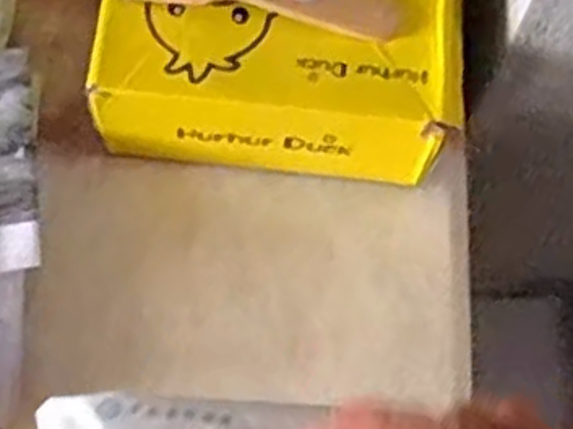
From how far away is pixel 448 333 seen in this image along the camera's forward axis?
73.4cm

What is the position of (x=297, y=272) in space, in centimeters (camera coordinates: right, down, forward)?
(0.9, 4.4, 77.2)

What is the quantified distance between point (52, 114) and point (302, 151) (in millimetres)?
209

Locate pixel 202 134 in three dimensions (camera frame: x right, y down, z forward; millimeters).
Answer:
(-61, -58, 735)

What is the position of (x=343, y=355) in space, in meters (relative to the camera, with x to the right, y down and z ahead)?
(0.041, 0.102, 0.735)

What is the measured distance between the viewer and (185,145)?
0.750 meters

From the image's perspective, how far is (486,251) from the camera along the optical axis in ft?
3.900

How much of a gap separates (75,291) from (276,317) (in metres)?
0.151

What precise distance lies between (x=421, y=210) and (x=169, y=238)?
0.634ft

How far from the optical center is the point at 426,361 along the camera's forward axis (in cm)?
72.7

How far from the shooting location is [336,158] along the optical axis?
74.8 cm

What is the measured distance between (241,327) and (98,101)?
0.194 meters

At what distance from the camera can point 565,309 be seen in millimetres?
1212

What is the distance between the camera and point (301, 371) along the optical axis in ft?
2.395

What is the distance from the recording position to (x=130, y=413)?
0.401 meters

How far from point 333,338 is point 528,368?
1.903ft

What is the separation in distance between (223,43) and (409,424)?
15.66 inches

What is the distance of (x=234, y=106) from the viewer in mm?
705
